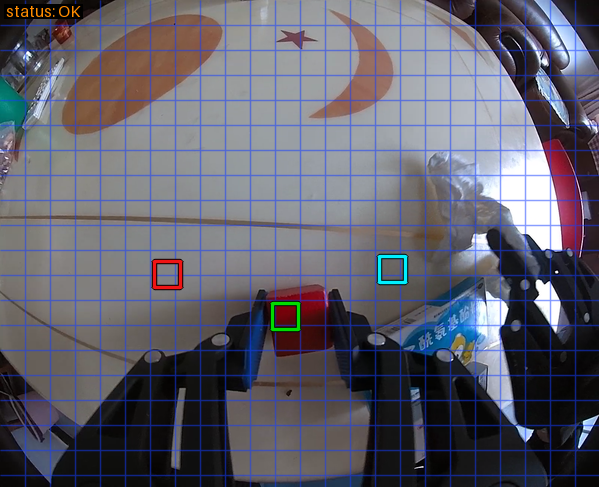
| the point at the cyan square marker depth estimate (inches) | 5.5 |
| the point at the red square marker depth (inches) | 4.8 |
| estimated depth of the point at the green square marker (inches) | 4.0 |
